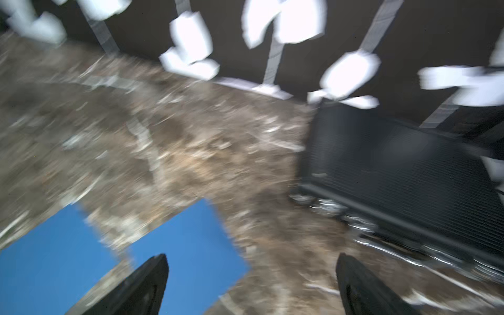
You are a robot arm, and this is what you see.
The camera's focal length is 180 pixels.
Align with the small blue paper @ column 207, row 266: left or right?
Answer: left
Up-down offset from the TCP line to the small blue paper @ column 207, row 266, per the wrist camera?
Answer: 13.2 centimeters down
Please report the distance between the lens and the small blue paper @ column 207, row 266.
Answer: 23.4 centimeters
